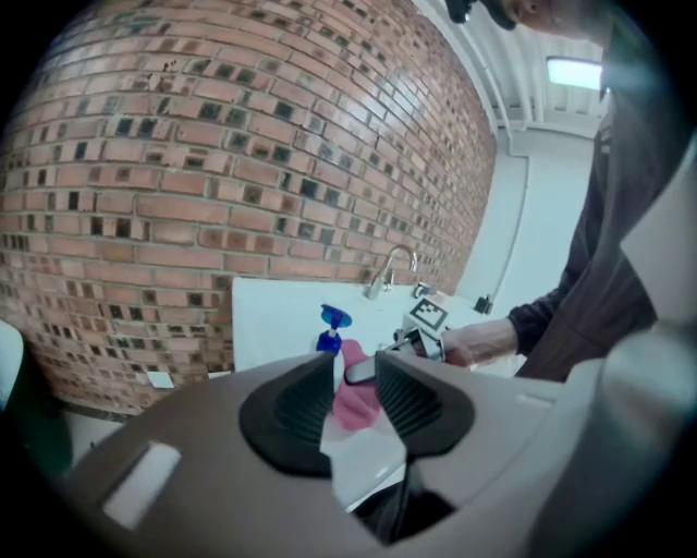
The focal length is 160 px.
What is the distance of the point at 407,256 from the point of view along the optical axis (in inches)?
32.37

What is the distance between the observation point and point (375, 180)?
0.54 metres

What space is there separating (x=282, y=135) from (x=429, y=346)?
0.56m

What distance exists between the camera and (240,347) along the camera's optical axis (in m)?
0.26

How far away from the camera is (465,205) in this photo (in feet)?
3.35

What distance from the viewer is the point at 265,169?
0.35 m

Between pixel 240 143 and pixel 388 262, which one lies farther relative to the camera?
pixel 388 262

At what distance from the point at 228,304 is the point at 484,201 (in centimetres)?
200.0

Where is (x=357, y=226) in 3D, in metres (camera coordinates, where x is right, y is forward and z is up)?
(0.027, 0.580, 0.180)

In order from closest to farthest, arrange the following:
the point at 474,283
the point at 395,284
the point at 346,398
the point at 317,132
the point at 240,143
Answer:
the point at 346,398 → the point at 240,143 → the point at 317,132 → the point at 395,284 → the point at 474,283

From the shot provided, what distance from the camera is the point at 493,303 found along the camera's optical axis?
48.75 inches

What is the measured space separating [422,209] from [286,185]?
0.64 metres

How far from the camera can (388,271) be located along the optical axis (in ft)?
2.32

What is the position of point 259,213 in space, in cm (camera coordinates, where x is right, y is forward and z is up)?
(-23.8, 38.6, 16.5)

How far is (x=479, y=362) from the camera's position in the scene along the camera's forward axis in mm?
193

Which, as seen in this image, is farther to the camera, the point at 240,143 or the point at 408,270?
the point at 408,270

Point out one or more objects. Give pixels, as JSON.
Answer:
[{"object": "dispenser", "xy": [330, 332]}]

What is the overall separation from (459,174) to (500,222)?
864 mm
